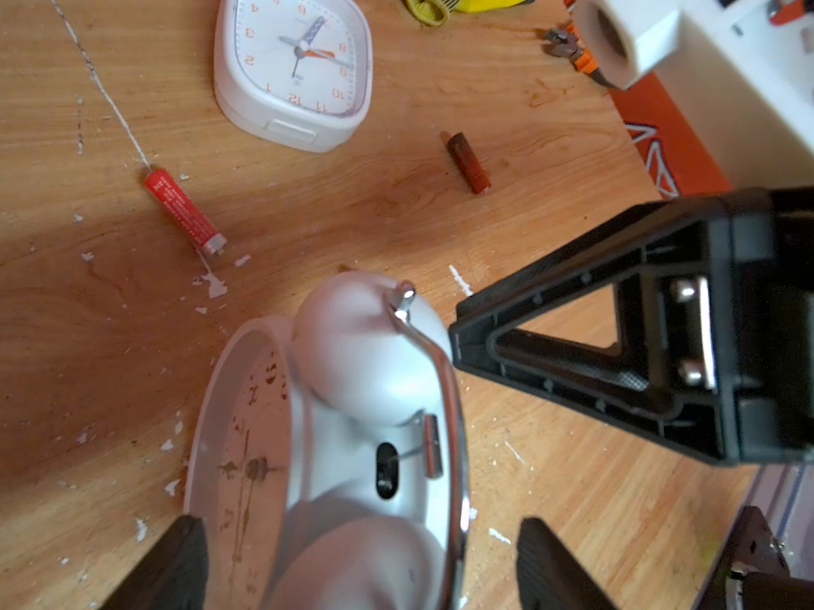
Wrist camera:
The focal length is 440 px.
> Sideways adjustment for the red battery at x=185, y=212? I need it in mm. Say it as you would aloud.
left: ninety-five millimetres
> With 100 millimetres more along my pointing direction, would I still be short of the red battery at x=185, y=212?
yes
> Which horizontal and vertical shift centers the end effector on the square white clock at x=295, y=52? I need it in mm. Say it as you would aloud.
left: forty-six millimetres, then up: ninety-one millimetres
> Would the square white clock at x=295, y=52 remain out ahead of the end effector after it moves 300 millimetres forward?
no
